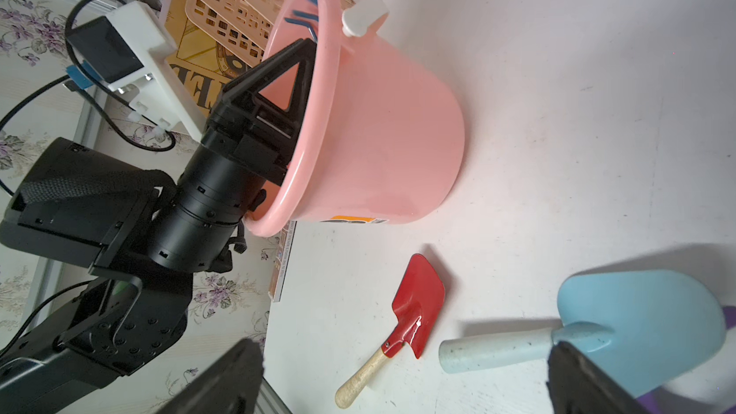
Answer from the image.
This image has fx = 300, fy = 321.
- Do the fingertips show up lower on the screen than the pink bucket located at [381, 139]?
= yes
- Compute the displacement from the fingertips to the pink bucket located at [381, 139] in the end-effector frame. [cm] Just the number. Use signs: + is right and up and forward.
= -1.5, 1.2, 16.8
